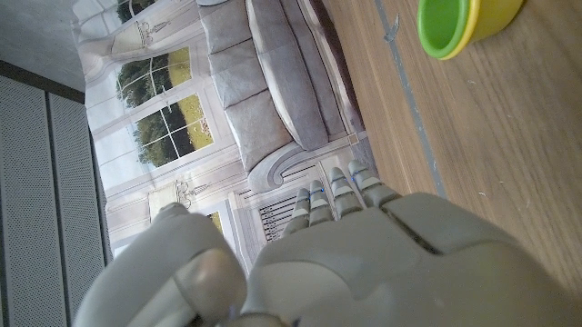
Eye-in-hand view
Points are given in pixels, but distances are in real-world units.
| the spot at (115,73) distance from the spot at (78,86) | 0.991m |
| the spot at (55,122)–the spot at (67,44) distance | 0.417m |
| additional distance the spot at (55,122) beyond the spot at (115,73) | 0.487m |
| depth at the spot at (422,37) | 0.172m |
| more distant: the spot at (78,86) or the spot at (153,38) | the spot at (78,86) |
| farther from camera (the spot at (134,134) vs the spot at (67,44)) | the spot at (67,44) |
